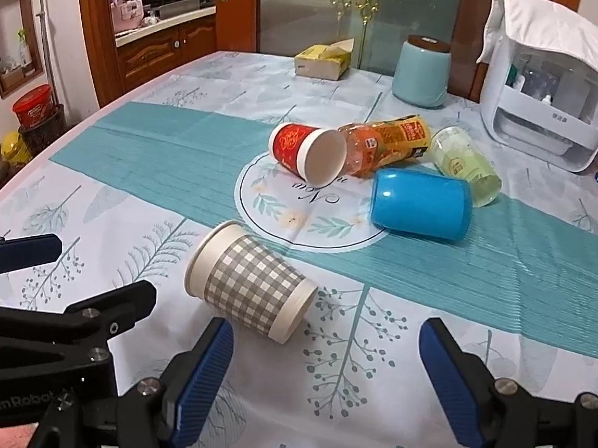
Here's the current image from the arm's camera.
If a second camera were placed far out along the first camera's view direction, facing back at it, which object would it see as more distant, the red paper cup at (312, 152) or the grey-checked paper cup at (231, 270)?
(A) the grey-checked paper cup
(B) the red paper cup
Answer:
A
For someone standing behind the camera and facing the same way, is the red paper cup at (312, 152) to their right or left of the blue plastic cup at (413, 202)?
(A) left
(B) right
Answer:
A
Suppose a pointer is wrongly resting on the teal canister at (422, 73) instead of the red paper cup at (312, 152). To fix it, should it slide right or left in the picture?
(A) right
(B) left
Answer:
B
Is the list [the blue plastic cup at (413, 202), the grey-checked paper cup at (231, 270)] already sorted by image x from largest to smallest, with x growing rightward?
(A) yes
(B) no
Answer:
A
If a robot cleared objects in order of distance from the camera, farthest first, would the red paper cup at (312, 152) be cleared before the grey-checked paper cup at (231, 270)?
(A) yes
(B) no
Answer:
A
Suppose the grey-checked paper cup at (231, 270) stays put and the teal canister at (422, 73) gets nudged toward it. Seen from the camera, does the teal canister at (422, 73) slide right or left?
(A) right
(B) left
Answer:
B
